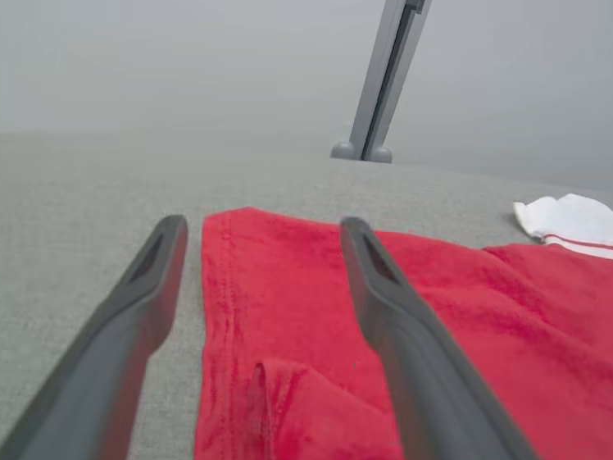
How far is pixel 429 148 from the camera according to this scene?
29.66 inches

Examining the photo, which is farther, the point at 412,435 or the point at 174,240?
the point at 174,240

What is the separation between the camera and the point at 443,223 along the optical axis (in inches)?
13.53

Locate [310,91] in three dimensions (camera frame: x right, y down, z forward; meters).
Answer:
(0.006, -0.239, 0.676)

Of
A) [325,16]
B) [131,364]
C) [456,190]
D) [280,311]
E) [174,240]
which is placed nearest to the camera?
[131,364]

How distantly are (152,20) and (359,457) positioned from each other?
25.89 inches

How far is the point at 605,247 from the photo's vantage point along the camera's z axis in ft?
1.097

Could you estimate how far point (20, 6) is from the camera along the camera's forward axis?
1.876 ft

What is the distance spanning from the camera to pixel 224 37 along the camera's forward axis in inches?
24.20

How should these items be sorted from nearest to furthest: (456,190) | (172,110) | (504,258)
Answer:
(504,258) → (456,190) → (172,110)

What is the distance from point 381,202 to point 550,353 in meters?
0.167

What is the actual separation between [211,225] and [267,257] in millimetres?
44

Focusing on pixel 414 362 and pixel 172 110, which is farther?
pixel 172 110

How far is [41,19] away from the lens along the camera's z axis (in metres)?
0.586

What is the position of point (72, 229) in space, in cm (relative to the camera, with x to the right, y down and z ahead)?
(-16.5, 0.0, 27.2)

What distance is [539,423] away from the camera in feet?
0.686

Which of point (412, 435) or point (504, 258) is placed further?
point (504, 258)

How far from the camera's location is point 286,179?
0.369 meters

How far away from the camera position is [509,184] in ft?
1.421

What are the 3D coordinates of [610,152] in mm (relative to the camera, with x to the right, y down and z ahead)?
(562, -143, 762)

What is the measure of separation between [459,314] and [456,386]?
0.196 metres

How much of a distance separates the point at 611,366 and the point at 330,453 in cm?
17.3

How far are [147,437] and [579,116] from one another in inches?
32.33
